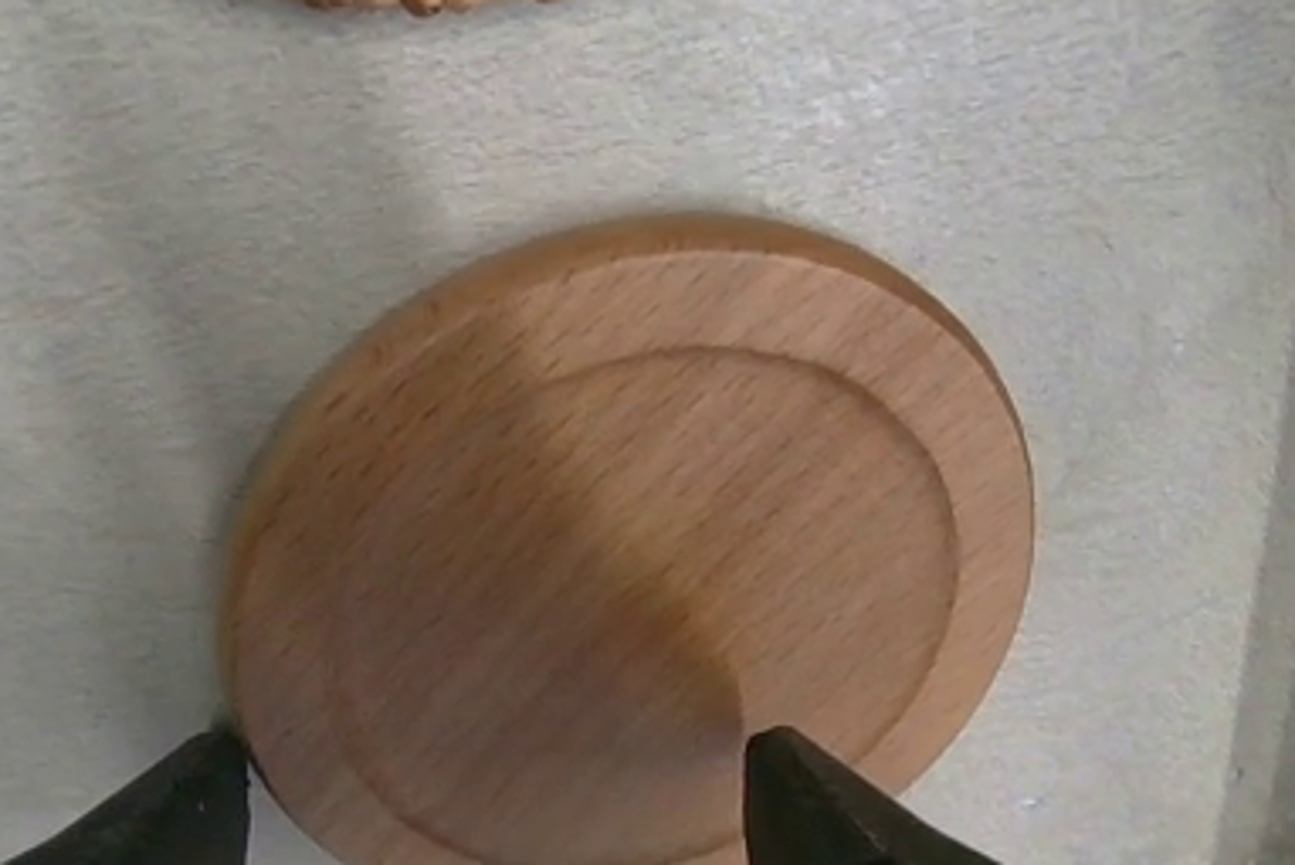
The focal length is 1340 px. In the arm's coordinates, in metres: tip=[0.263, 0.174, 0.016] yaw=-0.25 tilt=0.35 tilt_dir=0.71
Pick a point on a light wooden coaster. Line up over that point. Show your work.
Light wooden coaster: at (666, 490)
Spot straight below the gripper: (493, 752)
Error right in the picture ≈ 0.017 m
Error up in the picture ≈ 0.033 m
Picture right, in the arm's axes = (cos(yaw), sin(yaw)) = (cos(-0.25), sin(-0.25)) = (0.969, -0.247)
Picture up, in the arm's axes = (-sin(yaw), cos(yaw)) = (0.247, 0.969)
Move = error right · picture right + error up · picture up = 0.017 · (0.969, -0.247) + 0.033 · (0.247, 0.969) = (0.025, 0.028) m
Goal = tip + move = (0.263, 0.174) + (0.025, 0.028) = (0.288, 0.202) m
Length of the move = √(0.025² + 0.028²) = 0.038 m
Already lined up (within 0.02 m)? 0.038 ≥ 0.02, so no
